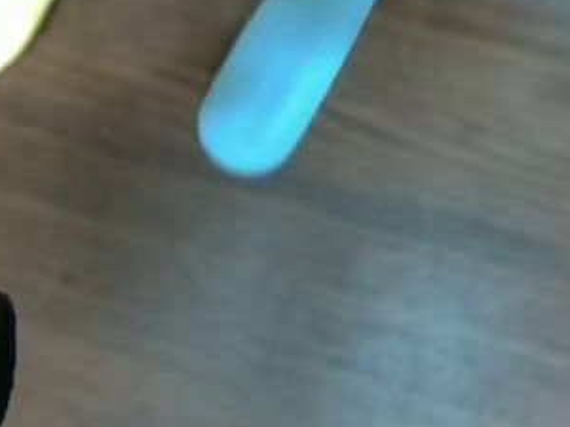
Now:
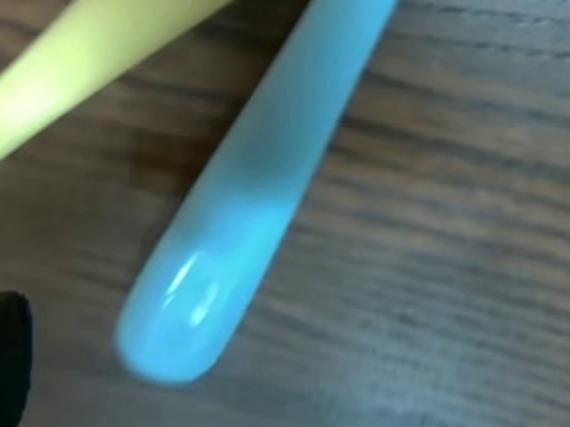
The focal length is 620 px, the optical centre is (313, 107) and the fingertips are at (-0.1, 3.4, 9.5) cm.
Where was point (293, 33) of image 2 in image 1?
out of view
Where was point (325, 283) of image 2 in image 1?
[394, 86]
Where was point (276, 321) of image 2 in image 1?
[345, 123]
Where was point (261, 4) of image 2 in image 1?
out of view
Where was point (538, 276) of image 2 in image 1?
out of view
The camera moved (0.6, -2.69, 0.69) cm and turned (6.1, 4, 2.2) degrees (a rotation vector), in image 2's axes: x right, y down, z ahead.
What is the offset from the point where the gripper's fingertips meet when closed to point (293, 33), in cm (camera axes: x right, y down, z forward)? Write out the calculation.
Match in image 1: out of view, so can't triangulate
Depth ≈ 11.1 cm
Right of the camera = (x - centre x) × depth / focal length = (293 - 313) × 11.1 / 620 = -0.4 cm
Down from the camera = (y - centre y) × depth / focal length = (33 - 107) × 11.1 / 620 = -1.3 cm
From the fingertips = (right, down, depth) - fingertips = (-0.4, -1.3, 11.1) - (-0.1, 3.4, 9.5) = (-0.3, -4.7, 1.6) cm
Would the fingertips close on that exact spot? no
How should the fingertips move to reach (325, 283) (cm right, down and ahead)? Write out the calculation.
Match in image 1: (394, 86)
Lens distortion: small
Without the rotation = (394, 86) rotated by (-6.1, -4, -2.2) degrees = (351, 150)
Disparity in y = 150 - 283 = -133 px
Pixels from centre = 150 - 107 = 43 px
Depth = (focal length × move down - pixels from centre × move ahead) / disparity = (620 × (-2.69) - 43 × 0.69) / (-133) = (-1667.8 - 29.67) / (-133) = -1697.47 / (-133) = 12.8 cm
Right of the camera = (x - centre x) × depth / focal length = (325 - 313) × 12.8 / 620 = 0.2 cm
Down from the camera = (y - centre y) × depth / focal length = (283 - 107) × 12.8 / 620 = 3.6 cm
From the fingertips = (right, down, depth) - fingertips = (0.2, 3.6, 12.8) - (-0.1, 3.4, 9.5) = (0.3, 0.2, 3.3) cm
Would the fingertips close on that exact spot? no
